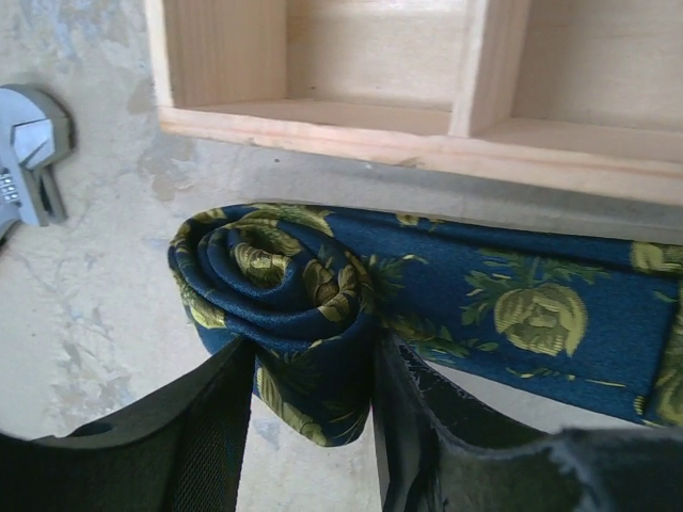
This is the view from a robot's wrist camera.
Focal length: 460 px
Right now, the wooden tray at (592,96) is 4.1 inches from the gripper tips.
